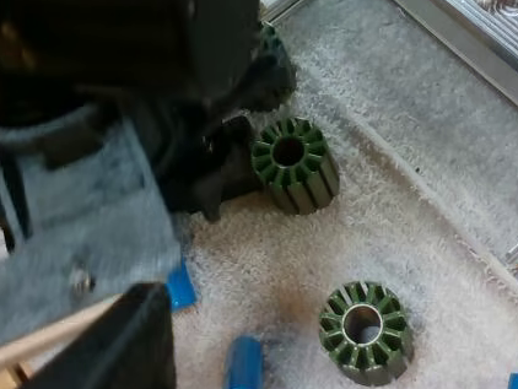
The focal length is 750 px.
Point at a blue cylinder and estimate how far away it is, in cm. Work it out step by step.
Position in the image: (243, 383)
Edges: (227, 368), (262, 368)
Size in pixels = 262 - 227 = 35 px
True size ~ 1.6 cm
Distance from the camera = focal length * true size / size in pixels = 750 * 1.6 / 35 = 34.3 cm
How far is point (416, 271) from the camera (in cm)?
38.3
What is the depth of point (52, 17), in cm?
20.7
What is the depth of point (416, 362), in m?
0.362
